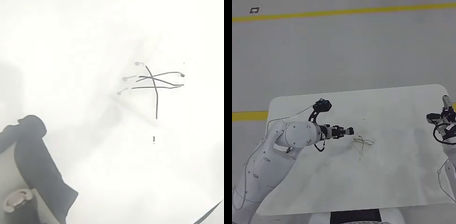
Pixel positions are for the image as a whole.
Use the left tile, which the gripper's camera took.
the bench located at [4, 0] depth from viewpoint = 23.1 centimetres
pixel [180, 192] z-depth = 34.8 centimetres
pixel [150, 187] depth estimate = 32.3 centimetres
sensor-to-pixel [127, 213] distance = 31.4 centimetres
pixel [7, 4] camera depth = 23.2 centimetres
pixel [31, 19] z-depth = 23.9 centimetres
